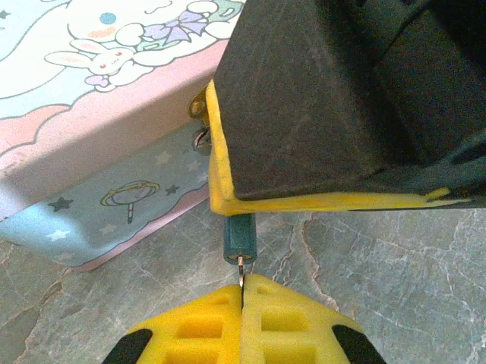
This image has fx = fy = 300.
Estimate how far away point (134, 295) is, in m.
0.13
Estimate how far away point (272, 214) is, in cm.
14.4
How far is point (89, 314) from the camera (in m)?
0.13
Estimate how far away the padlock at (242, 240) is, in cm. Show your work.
Real size ≈ 1.0 cm
Edges: (223, 240), (256, 240)
Size in pixels = 256 − 223 = 33 px
Distance from the camera = focal length × real size / size in pixels = 300 × 1.0 / 33 = 9.1 cm
